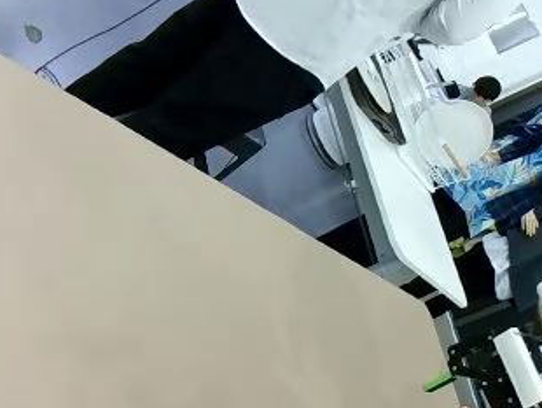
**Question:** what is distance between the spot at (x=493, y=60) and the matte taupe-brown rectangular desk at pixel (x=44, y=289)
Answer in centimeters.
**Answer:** 364.4

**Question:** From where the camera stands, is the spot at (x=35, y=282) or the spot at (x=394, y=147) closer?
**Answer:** spot at (x=35, y=282)

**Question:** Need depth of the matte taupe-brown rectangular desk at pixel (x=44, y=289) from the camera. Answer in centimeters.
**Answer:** 43.6

